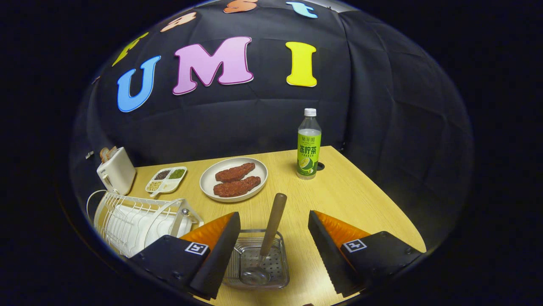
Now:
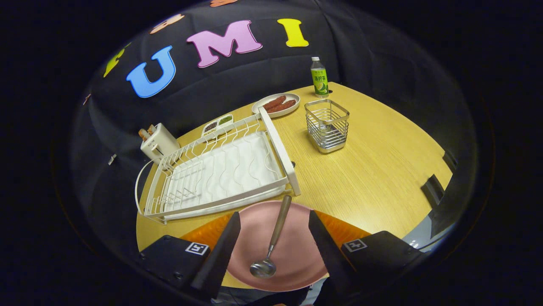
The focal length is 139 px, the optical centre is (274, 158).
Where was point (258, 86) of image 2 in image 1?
[234, 135]
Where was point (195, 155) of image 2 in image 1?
[130, 206]
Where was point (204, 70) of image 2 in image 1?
[179, 98]
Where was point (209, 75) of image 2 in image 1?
[181, 107]
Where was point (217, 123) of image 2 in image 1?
[169, 174]
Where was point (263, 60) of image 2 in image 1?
[249, 100]
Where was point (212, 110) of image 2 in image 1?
[176, 151]
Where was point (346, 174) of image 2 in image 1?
out of view
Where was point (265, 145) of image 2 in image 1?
hidden
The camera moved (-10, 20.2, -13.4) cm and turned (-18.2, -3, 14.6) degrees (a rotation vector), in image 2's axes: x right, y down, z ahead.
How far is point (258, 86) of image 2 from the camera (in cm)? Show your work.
Same point in image 1: (234, 135)
Lens distortion: too large to triangulate
Depth by eye ≈ 64.4 cm
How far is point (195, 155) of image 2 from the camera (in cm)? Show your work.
Same point in image 1: (130, 206)
Lens distortion: too large to triangulate
Depth by eye ≈ 43.1 cm
